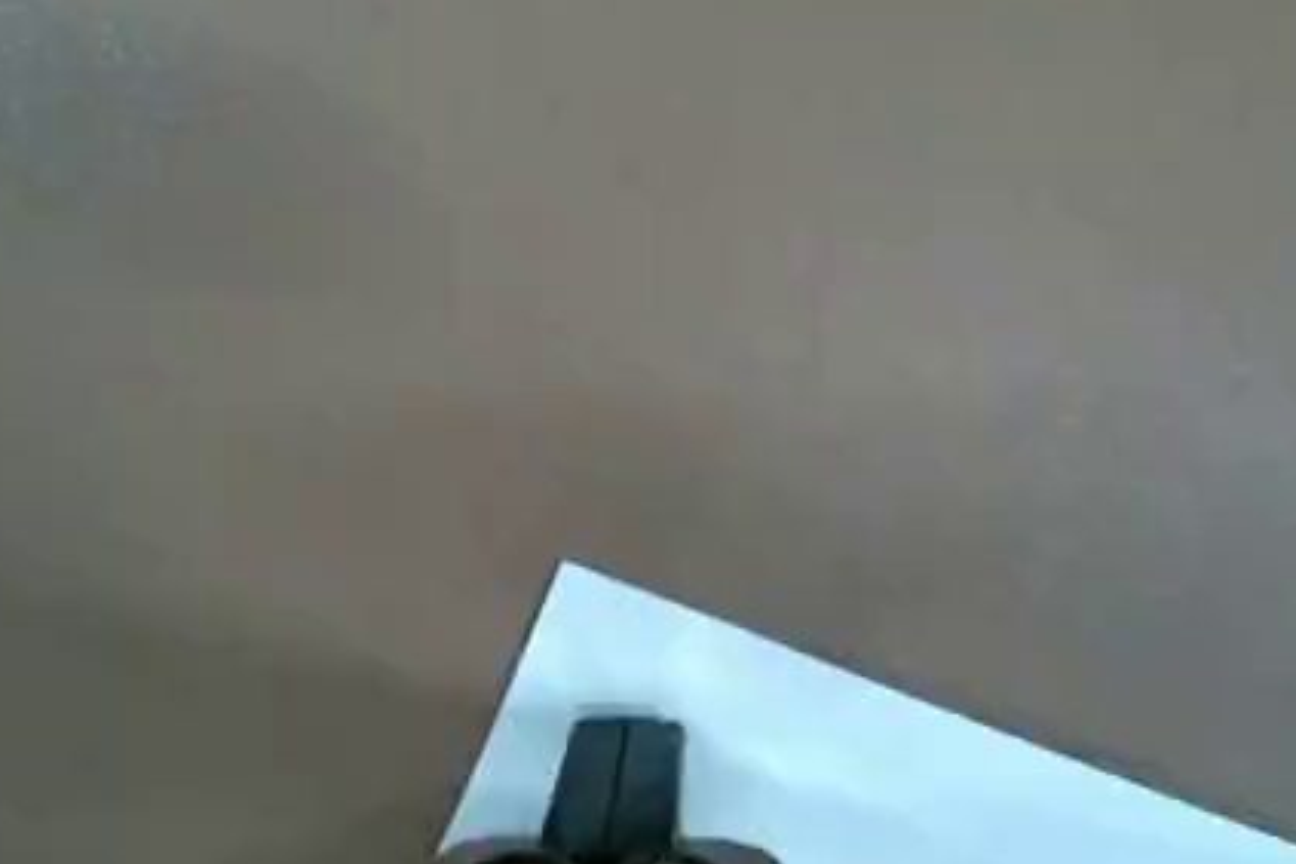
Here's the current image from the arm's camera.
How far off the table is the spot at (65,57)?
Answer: It's 0.000 meters up.
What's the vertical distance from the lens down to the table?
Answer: It's 0.153 meters up.
